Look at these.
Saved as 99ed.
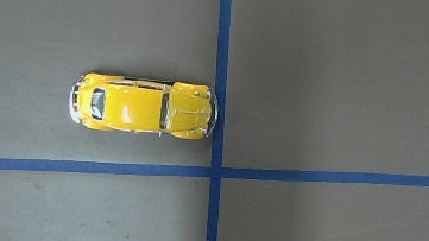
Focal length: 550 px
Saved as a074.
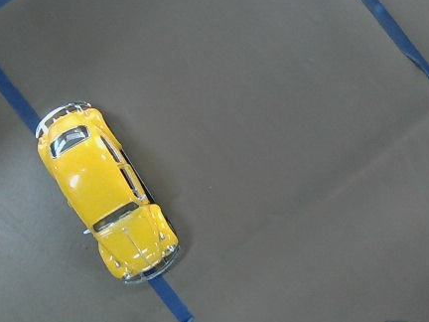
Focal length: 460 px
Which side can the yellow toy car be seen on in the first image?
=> left
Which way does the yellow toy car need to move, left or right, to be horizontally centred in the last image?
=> right
